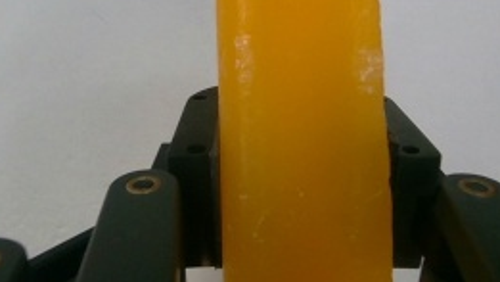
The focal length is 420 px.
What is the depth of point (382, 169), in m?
0.082
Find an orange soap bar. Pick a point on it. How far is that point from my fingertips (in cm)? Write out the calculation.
Where the fingertips would meet: at (277, 114), depth ≈ 10.8 cm
Orange soap bar: at (299, 141), depth ≈ 8.2 cm
Forward = object depth − fingertip depth = 8.2 − 10.8 = -2.6 cm
Right of the fingertips ≈ 0.3 cm
Down from the fingertips ≈ 0.6 cm
Distance = √(forward² + right² + down²) = √((-2.6)² + 0.3² + 0.6²) = 2.7 cm
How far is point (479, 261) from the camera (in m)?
0.060
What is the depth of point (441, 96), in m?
0.191
